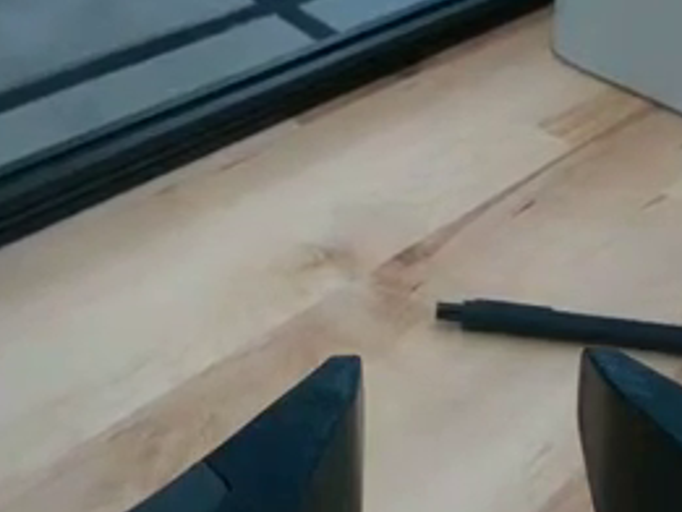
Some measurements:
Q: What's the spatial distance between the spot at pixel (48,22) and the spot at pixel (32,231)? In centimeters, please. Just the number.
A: 190.9
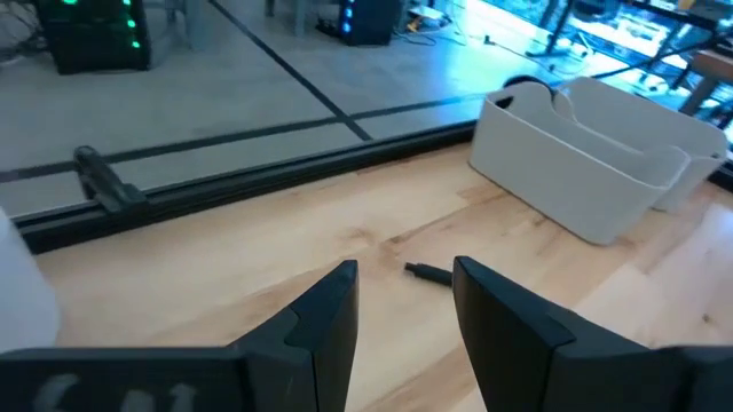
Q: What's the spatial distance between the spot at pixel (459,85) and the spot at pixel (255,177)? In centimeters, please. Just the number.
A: 288.6
